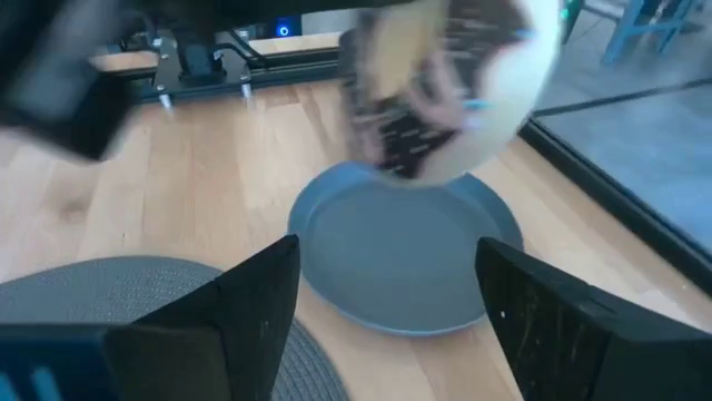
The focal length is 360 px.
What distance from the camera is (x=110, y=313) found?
10.21 inches

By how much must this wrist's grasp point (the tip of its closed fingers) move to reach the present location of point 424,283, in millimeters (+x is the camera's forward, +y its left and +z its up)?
(173, -42, -46)

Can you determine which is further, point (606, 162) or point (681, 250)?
point (606, 162)

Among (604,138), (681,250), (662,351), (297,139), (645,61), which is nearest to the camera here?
(662,351)

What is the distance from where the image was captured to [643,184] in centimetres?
173.0

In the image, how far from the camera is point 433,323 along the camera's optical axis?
25.6cm

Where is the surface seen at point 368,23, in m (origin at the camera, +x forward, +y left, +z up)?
(0.129, -0.004, 0.063)

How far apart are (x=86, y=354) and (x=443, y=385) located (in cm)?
23.5

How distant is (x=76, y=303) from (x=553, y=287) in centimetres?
31.9

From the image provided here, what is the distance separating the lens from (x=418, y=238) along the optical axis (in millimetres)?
316

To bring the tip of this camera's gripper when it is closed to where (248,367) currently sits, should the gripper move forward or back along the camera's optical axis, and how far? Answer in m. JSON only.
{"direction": "back", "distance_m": 0.039}

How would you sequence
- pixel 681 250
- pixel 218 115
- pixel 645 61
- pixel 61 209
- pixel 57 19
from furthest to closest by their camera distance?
pixel 645 61
pixel 218 115
pixel 61 209
pixel 681 250
pixel 57 19

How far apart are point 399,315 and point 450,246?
8.2 cm

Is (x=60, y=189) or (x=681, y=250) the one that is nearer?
(x=681, y=250)

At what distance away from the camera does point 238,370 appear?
6.6 centimetres

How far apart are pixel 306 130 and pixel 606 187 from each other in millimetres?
332

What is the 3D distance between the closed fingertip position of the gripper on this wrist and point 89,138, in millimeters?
100

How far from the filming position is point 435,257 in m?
0.301

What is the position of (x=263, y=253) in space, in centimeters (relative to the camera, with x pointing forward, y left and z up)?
(9.1, 2.4, -1.3)

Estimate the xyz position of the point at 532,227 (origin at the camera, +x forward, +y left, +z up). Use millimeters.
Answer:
(333, -162, -25)

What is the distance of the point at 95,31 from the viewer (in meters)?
0.101

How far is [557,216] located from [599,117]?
7.717 ft

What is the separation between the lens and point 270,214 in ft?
1.113

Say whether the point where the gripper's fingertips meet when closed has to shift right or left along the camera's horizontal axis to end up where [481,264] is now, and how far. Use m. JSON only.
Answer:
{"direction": "right", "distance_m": 0.025}

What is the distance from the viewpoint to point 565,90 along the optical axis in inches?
100.77

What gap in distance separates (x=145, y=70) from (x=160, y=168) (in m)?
0.219
